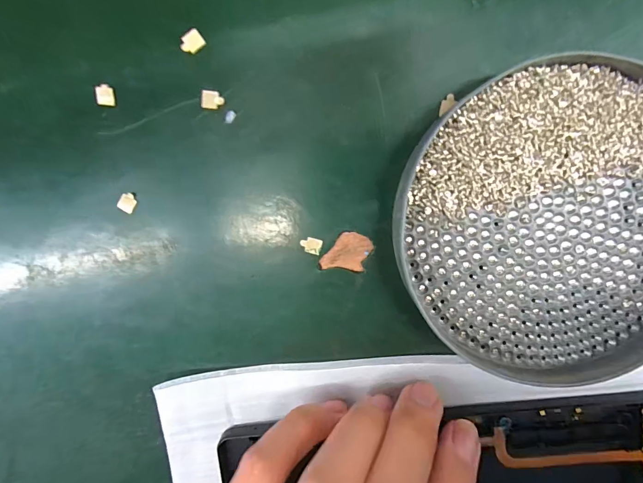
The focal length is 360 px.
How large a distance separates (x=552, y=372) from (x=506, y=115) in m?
0.10

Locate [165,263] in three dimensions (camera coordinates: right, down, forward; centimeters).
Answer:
(-6.4, 0.9, 14.8)

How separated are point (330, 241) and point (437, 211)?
43 millimetres

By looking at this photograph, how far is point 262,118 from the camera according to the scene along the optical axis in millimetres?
137

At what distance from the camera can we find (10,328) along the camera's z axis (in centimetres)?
15.4

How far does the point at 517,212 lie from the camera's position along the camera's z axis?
0.433 ft

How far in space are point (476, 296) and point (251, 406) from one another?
0.10 m

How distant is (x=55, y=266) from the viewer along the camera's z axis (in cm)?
14.8

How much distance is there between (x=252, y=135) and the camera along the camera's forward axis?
5.44 inches

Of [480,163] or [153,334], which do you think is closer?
[480,163]

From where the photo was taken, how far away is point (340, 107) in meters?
0.14

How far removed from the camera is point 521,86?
12.1 cm

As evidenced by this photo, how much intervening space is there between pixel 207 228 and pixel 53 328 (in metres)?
0.08

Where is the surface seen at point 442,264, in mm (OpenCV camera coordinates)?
(46, 9, 136)

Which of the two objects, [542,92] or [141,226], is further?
[141,226]

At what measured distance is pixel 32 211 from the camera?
0.14m

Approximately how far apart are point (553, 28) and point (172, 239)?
0.17 metres

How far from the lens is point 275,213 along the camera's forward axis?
0.469 feet

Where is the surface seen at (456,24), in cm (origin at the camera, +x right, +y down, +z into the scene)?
(5.0, -8.0, 13.0)

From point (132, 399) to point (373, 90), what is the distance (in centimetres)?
16.3
